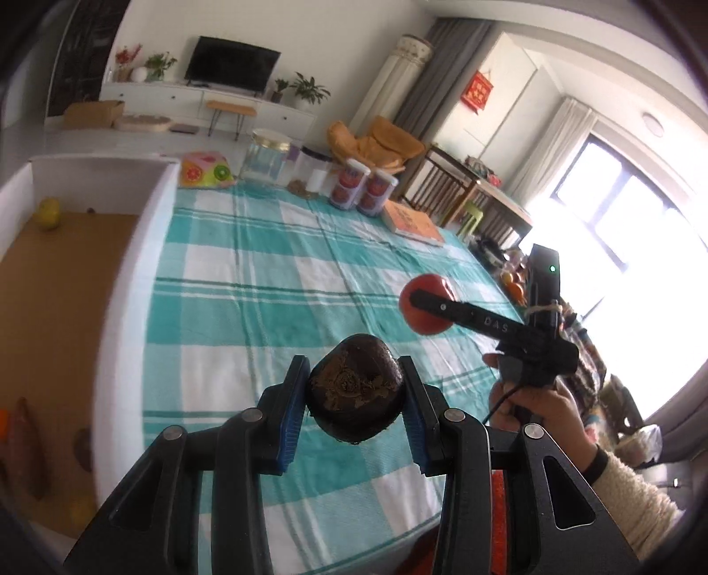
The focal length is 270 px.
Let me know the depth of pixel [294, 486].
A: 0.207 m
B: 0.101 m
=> A
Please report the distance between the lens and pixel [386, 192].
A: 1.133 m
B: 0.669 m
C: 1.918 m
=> B
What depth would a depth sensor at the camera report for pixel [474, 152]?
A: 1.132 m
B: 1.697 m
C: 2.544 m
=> C
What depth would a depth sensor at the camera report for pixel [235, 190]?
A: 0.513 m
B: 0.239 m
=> A
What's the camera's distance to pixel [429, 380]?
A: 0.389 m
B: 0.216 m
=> A
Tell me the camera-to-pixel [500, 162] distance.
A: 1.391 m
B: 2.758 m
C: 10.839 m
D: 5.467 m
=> B
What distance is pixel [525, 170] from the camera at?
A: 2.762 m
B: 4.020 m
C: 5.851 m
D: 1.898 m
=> A
